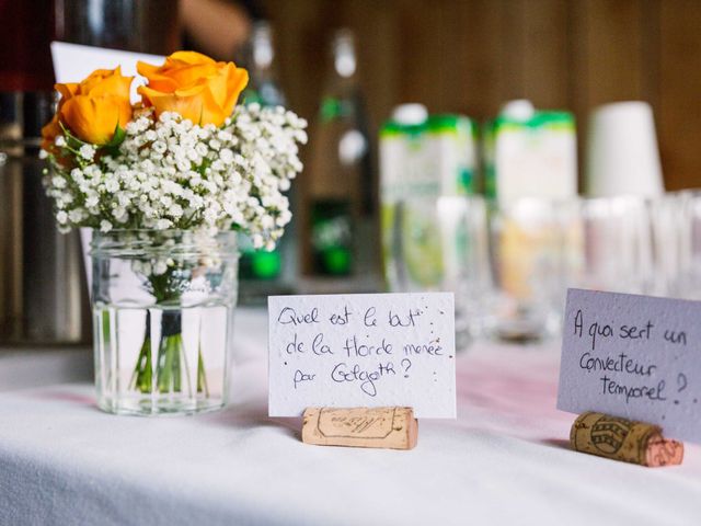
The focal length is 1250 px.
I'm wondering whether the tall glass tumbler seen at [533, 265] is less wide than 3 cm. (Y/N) N
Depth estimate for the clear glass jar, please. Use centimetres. roughly 66.2 cm
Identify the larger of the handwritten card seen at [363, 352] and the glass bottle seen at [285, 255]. the glass bottle
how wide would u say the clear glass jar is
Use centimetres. roughly 7.4 cm
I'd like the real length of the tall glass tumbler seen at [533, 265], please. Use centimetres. roughly 11.3 cm
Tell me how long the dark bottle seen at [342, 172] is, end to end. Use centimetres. roughly 25.2 cm
